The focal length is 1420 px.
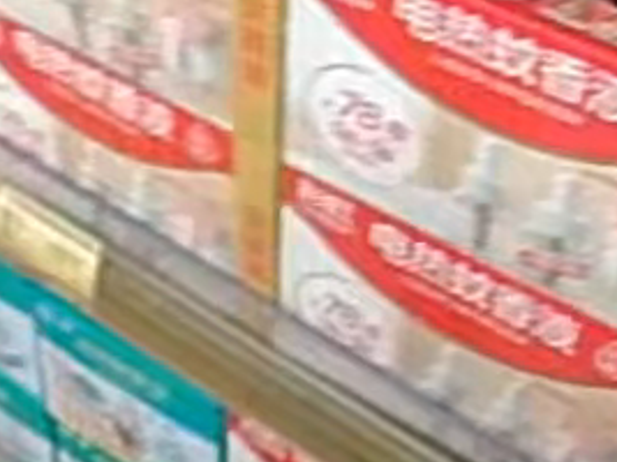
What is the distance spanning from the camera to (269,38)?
1.636 ft

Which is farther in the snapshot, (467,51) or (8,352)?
(8,352)

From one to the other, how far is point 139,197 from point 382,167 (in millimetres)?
153

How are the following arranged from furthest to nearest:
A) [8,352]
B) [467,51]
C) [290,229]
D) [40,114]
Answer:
[8,352] → [40,114] → [290,229] → [467,51]

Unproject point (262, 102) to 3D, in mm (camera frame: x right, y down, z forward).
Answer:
(-17, -47, 521)

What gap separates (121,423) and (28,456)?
0.441 feet

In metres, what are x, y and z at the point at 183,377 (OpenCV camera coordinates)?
(-0.060, 0.070, 0.683)

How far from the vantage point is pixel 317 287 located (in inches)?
22.61

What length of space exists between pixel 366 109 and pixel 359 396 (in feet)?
0.522

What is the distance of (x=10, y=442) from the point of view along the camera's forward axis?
870mm

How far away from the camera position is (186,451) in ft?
2.414

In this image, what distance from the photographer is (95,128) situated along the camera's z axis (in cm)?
61.0

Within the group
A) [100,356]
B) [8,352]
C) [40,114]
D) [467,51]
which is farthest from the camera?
[8,352]

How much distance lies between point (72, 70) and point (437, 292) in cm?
18.5

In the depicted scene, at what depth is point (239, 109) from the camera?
535mm

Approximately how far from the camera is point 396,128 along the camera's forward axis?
0.484m

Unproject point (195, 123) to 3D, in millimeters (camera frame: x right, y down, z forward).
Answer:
(-44, -42, 559)

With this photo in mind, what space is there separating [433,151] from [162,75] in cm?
12.3

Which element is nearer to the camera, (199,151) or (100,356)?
(199,151)

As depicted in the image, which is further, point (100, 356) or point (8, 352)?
point (8, 352)

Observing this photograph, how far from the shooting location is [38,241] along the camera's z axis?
0.665m

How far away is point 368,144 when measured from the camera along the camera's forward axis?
49.9 cm

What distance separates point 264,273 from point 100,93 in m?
0.101
